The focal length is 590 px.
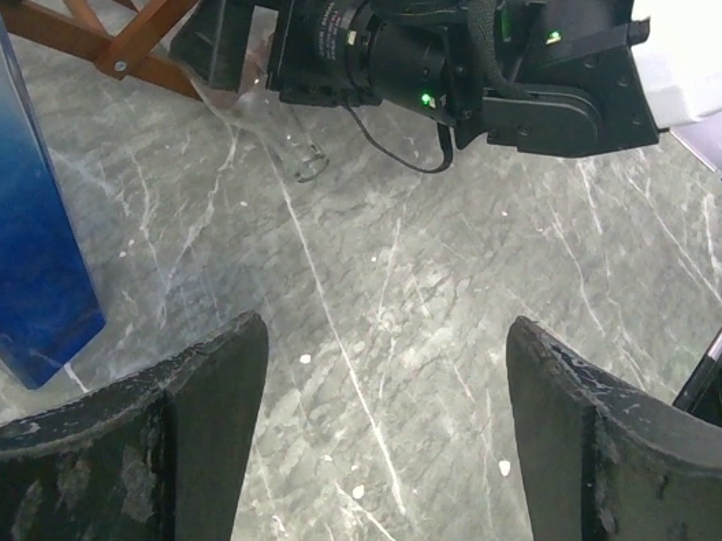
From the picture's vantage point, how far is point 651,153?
60.2 cm

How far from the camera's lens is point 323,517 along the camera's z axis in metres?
0.37

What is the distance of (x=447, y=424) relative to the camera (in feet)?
1.37

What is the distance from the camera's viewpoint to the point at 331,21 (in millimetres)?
318

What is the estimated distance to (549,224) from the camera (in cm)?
52.3

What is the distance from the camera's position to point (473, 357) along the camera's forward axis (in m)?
0.45

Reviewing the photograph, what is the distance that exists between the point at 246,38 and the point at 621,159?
416 millimetres

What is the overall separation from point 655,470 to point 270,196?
1.402ft

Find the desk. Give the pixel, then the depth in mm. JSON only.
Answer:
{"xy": [405, 279], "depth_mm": 463}

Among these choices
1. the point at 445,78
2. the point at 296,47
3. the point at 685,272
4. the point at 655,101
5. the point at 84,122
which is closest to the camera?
the point at 655,101

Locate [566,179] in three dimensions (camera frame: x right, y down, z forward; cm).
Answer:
(19.9, -8.8, 55.4)

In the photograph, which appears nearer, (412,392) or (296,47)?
(296,47)

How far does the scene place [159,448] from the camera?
8.5cm

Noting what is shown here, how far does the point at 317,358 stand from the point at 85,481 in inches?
13.94

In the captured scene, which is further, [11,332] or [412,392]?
[412,392]

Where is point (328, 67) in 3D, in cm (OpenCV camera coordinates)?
(-1.8, -11.4, 33.1)

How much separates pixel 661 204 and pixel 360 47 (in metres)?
0.40

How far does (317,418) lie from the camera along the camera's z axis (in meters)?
0.40
